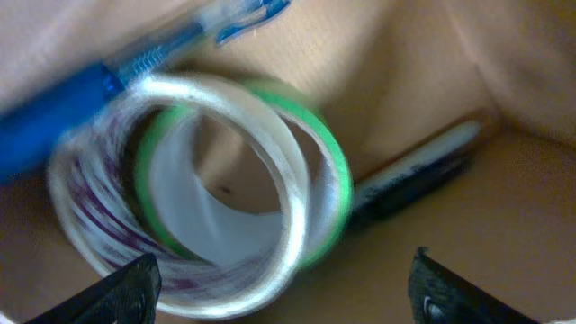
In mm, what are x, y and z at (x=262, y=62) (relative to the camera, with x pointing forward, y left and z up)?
(152, 12, 51)

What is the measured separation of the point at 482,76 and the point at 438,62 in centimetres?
2.6

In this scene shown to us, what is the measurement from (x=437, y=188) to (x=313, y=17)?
4.59 inches

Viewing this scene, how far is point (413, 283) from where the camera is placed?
0.305 ft

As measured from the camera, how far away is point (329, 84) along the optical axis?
0.512 feet

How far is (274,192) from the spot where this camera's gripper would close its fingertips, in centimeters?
8.6

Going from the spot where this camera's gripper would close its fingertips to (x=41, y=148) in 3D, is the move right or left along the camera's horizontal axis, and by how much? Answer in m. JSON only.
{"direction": "left", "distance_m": 0.081}

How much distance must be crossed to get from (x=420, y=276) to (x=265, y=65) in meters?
0.118

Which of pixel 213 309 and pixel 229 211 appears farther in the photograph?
pixel 229 211

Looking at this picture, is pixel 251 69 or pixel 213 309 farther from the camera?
pixel 251 69

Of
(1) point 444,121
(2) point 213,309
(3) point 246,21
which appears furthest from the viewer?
(1) point 444,121

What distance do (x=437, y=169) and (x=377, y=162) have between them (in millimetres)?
35

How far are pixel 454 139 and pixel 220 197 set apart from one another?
0.463ft

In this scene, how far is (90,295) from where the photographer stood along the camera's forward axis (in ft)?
0.217

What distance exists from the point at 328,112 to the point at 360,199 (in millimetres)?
56

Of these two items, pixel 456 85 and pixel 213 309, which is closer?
pixel 213 309

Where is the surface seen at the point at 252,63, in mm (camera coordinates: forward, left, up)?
(152, 17, 51)

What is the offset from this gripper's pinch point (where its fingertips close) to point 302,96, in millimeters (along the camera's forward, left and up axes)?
(63, -10, 70)

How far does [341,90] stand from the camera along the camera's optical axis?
0.515 feet

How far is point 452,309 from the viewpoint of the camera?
7.2cm

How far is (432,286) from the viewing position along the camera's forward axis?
8.1 centimetres

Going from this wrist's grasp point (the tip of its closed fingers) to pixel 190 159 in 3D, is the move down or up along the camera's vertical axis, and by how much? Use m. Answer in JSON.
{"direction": "up", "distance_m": 0.036}

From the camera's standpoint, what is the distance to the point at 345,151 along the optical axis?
0.552 feet

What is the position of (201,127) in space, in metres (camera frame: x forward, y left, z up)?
(0.165, 0.047, 0.019)

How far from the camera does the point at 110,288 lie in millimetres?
70

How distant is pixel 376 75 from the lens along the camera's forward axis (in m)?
0.154

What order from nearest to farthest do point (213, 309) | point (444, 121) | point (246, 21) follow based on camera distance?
point (213, 309) → point (246, 21) → point (444, 121)
